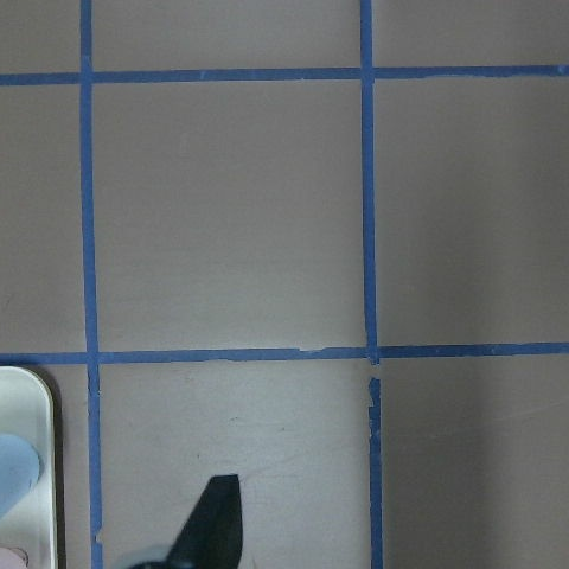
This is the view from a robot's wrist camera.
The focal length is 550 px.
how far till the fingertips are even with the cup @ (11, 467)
253 mm
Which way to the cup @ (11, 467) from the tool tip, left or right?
Left
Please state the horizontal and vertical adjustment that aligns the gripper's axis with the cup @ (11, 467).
289 mm left, then 113 mm down
